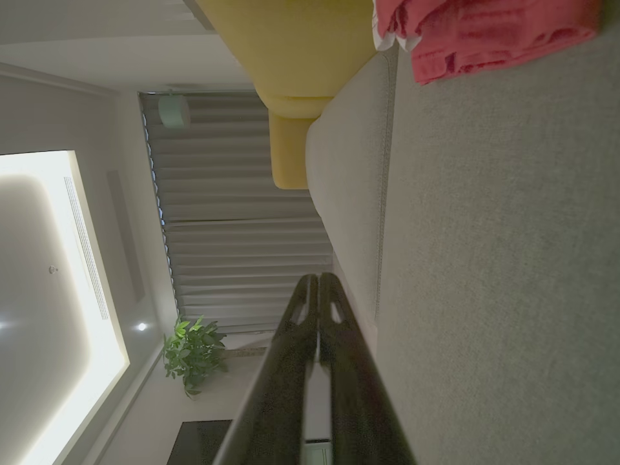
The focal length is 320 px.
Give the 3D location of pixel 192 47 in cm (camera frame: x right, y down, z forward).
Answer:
(-62.8, -99.0, 178.3)

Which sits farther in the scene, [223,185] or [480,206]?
[223,185]

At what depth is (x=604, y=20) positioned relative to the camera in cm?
11.5

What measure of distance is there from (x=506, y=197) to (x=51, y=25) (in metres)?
2.10

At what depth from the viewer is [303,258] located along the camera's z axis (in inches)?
153.55

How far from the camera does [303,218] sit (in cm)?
377.1

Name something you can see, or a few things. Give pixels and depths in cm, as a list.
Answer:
- garment [484,32]: 15.9 cm

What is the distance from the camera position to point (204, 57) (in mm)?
2007

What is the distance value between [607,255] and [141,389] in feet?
13.14

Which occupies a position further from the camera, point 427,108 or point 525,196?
point 427,108

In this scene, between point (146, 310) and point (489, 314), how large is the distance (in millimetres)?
4164

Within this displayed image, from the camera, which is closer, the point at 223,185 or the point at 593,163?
the point at 593,163

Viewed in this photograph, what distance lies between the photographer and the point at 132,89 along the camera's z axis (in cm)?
306.8

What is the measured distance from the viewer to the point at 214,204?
369.6cm

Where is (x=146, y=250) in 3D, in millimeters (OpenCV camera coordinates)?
(-1884, 215, 3685)

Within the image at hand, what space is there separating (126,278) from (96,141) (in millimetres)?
1357

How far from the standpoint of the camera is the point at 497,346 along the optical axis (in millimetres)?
167

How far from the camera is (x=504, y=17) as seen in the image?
15.1 centimetres
